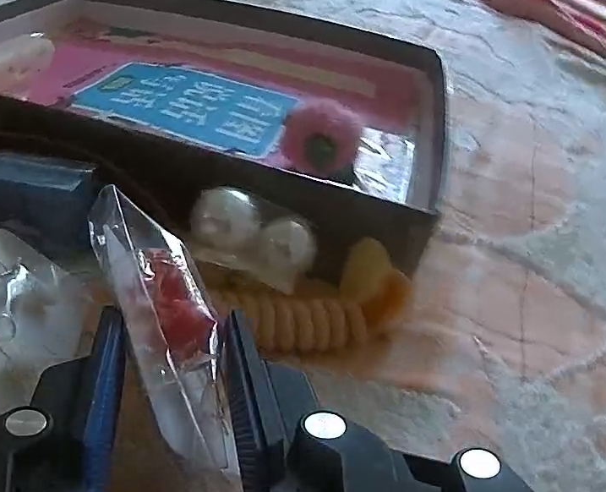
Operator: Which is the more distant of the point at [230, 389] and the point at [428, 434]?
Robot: The point at [428, 434] is farther.
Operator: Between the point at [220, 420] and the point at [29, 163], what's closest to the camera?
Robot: The point at [220, 420] is nearer the lens.
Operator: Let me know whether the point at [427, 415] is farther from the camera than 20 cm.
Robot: No
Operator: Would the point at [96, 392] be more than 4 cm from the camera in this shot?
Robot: Yes
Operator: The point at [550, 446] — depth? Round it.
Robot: The point at [550, 446] sits about 15 cm away.
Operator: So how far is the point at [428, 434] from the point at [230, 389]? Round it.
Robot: roughly 7 cm
